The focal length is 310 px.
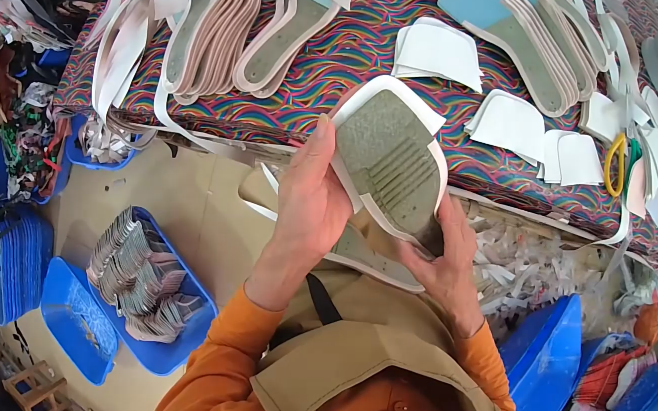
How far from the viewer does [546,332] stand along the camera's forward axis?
744 mm

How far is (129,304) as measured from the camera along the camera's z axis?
3.072ft

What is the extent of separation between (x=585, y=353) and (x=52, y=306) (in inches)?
109.54

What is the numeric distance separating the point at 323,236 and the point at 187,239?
3.559 feet

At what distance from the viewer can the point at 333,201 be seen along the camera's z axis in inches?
11.05

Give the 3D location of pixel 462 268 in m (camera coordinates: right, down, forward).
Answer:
(0.138, 0.063, 0.294)

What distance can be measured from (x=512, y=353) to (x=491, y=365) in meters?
0.628

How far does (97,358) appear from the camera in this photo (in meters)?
1.187

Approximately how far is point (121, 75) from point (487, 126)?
571 mm

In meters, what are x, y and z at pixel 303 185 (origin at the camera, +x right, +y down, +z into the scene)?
(-0.020, -0.016, 0.250)

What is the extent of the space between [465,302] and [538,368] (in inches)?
46.63

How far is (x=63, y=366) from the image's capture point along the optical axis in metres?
1.445

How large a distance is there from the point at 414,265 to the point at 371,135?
5.84 inches

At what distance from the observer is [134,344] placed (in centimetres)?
104.7

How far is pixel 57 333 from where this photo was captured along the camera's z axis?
1.148 meters

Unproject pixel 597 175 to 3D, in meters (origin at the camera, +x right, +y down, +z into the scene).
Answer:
(0.431, -0.057, 0.352)

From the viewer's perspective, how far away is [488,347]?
0.337 m

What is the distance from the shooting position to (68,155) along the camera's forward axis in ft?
3.486
